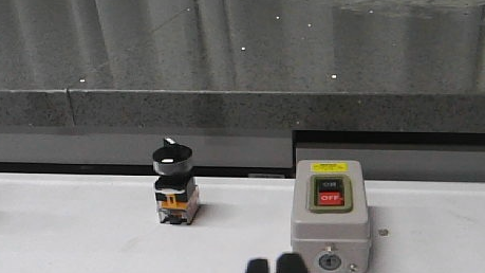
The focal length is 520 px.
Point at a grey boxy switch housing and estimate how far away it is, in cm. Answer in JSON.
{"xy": [332, 216], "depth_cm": 38.0}
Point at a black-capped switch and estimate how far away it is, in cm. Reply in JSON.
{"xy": [175, 181], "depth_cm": 44.7}
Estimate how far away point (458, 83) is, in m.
0.498
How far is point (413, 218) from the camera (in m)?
0.461
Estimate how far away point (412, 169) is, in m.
0.523
